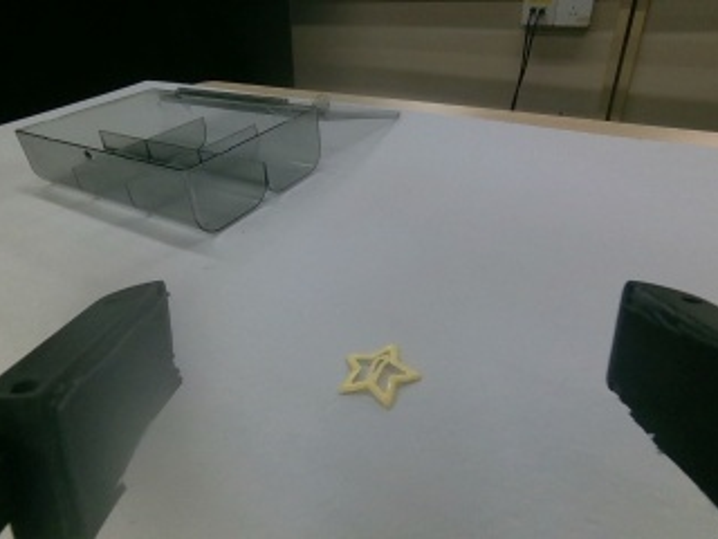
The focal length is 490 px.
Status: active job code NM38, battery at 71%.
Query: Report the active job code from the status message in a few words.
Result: Job code NM38
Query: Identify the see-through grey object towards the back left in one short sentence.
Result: It is a transparent tray with dividers inside.
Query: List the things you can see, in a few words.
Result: Yellow star, clear divided tray, white table, gripper fingers, wall socket, cables
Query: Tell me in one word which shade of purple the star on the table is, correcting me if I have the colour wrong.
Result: Yellow
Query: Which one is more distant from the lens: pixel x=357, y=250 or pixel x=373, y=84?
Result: pixel x=373, y=84
